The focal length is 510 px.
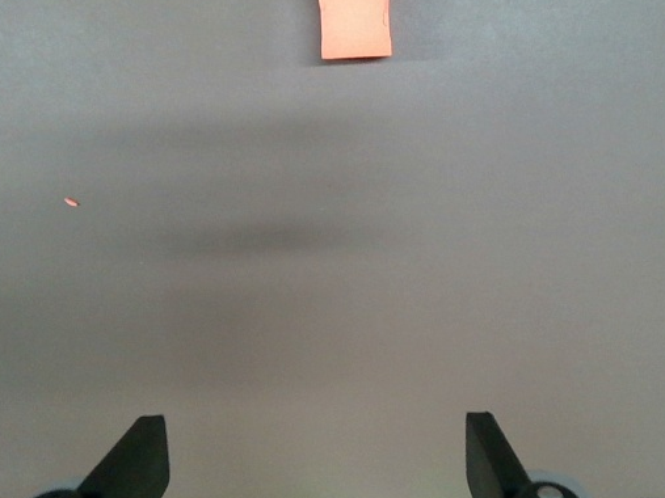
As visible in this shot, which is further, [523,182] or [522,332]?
[522,332]

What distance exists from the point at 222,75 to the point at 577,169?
0.355m

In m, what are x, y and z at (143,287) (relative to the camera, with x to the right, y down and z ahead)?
(-0.209, 0.043, 0.571)

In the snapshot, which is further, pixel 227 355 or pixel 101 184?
pixel 227 355

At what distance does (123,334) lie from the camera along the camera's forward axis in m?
0.593

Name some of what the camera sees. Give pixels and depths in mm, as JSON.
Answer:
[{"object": "orange cube", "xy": [356, 17], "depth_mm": 406}, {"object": "tiny orange crumb", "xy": [71, 199], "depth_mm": 544}]

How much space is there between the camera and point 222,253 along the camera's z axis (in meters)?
0.547

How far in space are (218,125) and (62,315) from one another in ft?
0.966

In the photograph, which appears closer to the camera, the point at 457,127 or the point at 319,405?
the point at 457,127

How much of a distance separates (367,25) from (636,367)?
1.502 feet

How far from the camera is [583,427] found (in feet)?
1.890

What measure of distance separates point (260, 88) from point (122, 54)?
136mm

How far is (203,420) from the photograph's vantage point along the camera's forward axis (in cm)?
62.3

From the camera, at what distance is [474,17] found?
44.6cm

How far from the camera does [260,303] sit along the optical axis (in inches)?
22.14

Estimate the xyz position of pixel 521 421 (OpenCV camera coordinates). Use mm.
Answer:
(218, 199, 580)

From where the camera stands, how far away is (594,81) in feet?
1.485

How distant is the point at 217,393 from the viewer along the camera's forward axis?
608mm
